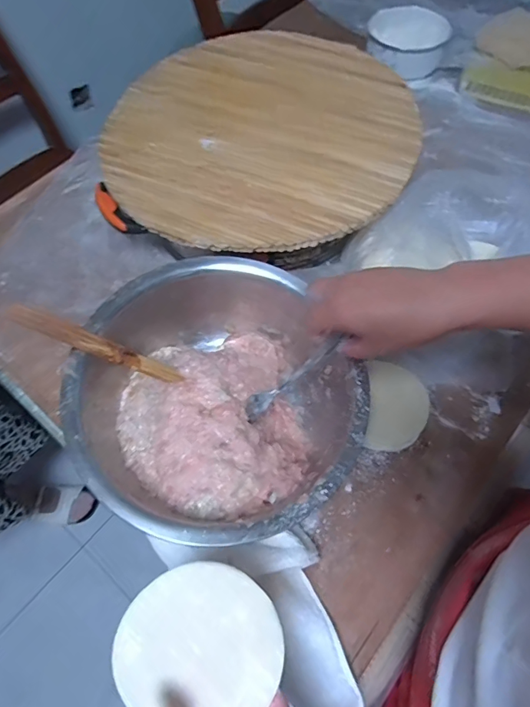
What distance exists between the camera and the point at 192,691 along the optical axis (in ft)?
0.911

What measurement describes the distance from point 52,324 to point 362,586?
38.3 cm

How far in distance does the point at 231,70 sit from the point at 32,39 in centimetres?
119.4

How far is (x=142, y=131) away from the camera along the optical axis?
58.9cm

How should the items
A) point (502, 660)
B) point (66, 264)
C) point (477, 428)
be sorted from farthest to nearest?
point (66, 264) > point (477, 428) > point (502, 660)

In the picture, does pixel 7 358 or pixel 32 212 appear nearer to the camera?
pixel 7 358

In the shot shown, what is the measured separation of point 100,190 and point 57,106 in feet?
4.167

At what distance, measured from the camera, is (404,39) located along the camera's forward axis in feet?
2.715

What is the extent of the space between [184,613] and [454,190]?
0.548 m

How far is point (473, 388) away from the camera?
53.2cm

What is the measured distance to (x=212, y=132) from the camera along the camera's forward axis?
22.89 inches

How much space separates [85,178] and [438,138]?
0.568 meters

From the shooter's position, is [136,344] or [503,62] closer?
[136,344]

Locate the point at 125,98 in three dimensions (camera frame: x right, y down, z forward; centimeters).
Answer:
(-19.4, -35.4, 62.5)

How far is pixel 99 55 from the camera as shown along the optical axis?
1.499 metres

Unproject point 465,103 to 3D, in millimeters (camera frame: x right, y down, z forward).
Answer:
(345, -429, 774)

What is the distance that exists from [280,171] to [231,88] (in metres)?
0.178

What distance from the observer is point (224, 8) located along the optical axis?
4.592ft

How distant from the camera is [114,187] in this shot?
0.551 m

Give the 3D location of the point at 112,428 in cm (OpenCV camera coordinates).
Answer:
(-15.8, 7.7, 46.4)

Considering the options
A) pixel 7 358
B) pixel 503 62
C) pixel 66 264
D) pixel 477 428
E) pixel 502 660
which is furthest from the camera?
pixel 503 62

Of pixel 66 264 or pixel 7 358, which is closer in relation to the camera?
pixel 7 358

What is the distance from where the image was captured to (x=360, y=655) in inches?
16.25
